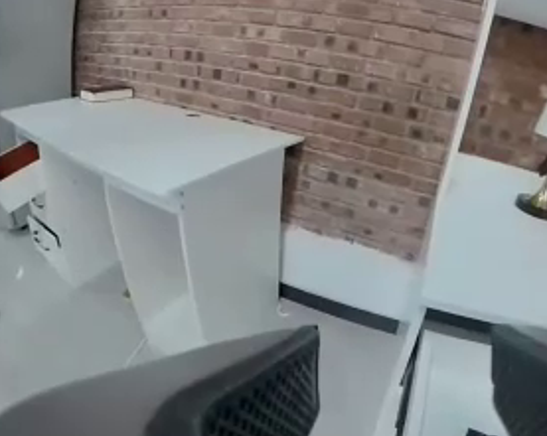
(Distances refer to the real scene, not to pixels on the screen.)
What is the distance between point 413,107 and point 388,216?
0.41 m

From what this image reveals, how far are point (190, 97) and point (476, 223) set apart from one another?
1.25 meters

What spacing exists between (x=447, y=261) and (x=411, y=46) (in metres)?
0.71

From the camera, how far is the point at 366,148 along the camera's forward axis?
0.99 m

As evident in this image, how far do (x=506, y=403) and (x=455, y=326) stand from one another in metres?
0.42

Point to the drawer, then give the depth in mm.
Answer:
(441, 419), 381 mm

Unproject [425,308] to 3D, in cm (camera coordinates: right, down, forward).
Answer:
(19.7, 13.2, 36.9)

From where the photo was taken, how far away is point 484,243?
466mm

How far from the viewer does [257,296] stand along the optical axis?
4.036ft

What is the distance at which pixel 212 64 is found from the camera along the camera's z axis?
1.20 meters

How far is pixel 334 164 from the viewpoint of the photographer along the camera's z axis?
1077 millimetres

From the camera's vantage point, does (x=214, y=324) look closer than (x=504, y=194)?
No

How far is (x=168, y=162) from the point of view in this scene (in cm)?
80.6

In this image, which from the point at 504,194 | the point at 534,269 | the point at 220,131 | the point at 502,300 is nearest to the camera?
the point at 502,300

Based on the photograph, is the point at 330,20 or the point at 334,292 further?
the point at 334,292

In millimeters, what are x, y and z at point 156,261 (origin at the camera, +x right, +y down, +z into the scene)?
(-437, 162, 1197)

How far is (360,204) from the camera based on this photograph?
1.09 metres

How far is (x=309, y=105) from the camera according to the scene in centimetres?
103.6
